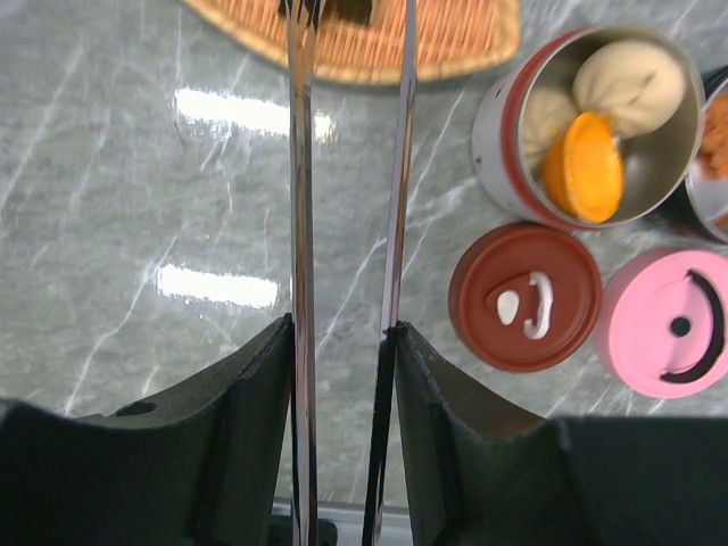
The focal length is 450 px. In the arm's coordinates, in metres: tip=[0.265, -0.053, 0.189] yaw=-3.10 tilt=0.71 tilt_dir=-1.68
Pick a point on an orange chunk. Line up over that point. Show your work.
Orange chunk: at (580, 166)
Where the gripper would land: (324, 256)
Error right in the image ~ 0.147 m
Error up in the image ~ 0.063 m
Image right, in the arm's axes = (cos(yaw), sin(yaw)) = (cos(-3.10), sin(-3.10)) = (-0.999, -0.042)
Image up, in the arm's axes = (-sin(yaw), cos(yaw)) = (0.042, -0.999)
Move = error right * image right + error up * image up = 0.147 * (-0.999, -0.042) + 0.063 * (0.042, -0.999) = (-0.144, -0.069) m
New position = tip + move = (0.265, -0.053) + (-0.144, -0.069) = (0.121, -0.122) m
Length of the move = sqrt((-0.144)**2 + (-0.069)**2) = 0.160 m
Lined up to begin with (within 0.02 m)? 0.160 >= 0.02, so no
